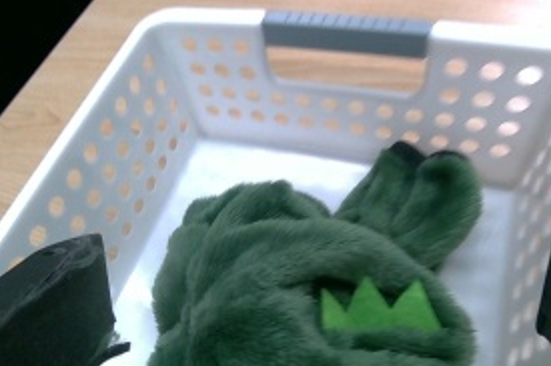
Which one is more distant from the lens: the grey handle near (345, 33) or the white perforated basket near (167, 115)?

The white perforated basket

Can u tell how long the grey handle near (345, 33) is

0.08 metres

